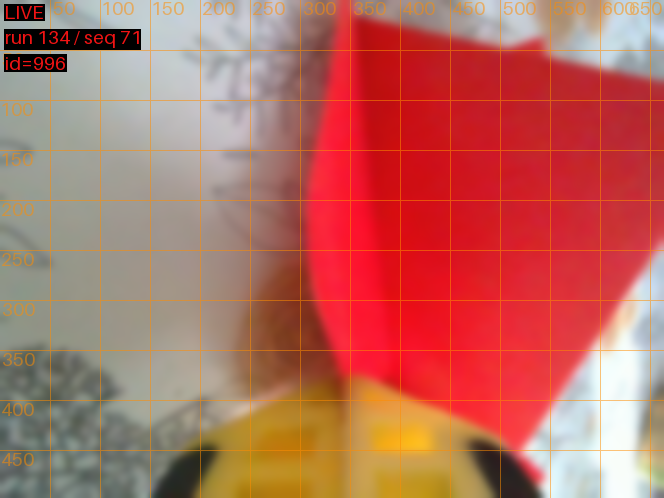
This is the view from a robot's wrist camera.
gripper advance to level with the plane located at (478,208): 2 centimetres
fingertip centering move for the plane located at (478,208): 3 centimetres right, 4 centimetres up
